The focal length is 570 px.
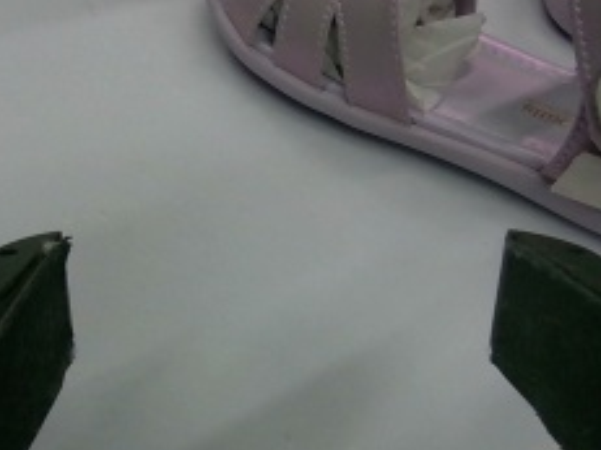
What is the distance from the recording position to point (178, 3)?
19.5 cm

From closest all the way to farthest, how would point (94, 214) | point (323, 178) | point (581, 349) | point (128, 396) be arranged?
point (581, 349) → point (128, 396) → point (94, 214) → point (323, 178)

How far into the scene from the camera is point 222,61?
18.2cm

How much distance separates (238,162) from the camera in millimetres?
159

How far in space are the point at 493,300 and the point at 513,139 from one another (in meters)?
0.05

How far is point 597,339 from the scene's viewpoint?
76mm

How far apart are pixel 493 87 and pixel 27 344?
0.503 feet

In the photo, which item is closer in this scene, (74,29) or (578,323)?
(578,323)

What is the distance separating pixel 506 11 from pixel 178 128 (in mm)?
146

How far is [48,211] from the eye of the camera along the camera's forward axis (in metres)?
0.14

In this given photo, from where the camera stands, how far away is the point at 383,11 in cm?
14.8

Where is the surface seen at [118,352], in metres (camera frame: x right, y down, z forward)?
(-0.040, 0.028, 0.120)

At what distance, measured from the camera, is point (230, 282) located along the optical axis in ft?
0.45

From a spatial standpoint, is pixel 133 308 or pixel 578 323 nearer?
pixel 578 323

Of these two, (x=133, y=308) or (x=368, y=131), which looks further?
(x=368, y=131)

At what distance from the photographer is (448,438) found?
0.13 meters

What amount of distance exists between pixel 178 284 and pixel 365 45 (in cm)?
8.0

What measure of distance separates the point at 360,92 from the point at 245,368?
0.269 feet

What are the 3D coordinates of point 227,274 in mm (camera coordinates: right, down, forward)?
(-18, 12, 138)

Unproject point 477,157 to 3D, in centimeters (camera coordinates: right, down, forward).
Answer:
(4.9, -1.9, 16.4)

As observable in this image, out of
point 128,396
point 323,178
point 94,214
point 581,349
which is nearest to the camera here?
point 581,349

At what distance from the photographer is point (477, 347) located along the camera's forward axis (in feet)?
0.46

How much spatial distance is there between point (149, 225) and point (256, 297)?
1.30 inches
